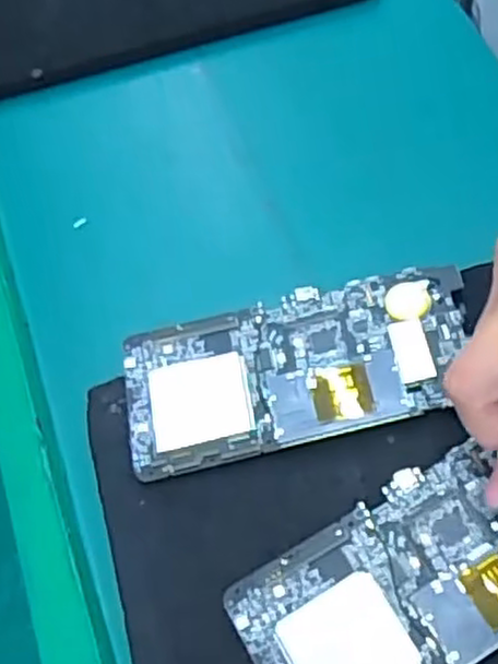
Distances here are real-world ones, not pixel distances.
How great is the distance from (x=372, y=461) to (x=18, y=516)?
0.484 feet

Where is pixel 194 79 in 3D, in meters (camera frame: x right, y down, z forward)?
(-0.029, -0.146, 0.483)

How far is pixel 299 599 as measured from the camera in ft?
0.98

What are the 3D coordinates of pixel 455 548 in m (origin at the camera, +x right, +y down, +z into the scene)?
(0.081, 0.085, 0.296)

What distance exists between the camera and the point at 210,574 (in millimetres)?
312

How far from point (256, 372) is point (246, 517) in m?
0.06

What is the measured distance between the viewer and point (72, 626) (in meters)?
0.31

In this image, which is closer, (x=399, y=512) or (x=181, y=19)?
(x=399, y=512)

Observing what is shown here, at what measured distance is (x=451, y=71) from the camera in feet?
1.52

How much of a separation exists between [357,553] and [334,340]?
0.317ft

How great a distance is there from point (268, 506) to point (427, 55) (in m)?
0.29

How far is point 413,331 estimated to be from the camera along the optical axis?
344 mm

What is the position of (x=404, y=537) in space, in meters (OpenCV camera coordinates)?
(0.062, 0.081, 0.302)

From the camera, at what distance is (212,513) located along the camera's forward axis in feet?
1.07

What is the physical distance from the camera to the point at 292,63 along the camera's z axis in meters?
0.48

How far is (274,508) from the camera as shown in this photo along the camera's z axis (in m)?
0.32

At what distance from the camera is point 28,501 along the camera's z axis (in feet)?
1.11

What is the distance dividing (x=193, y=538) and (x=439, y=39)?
321 millimetres

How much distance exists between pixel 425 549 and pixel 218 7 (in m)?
0.44
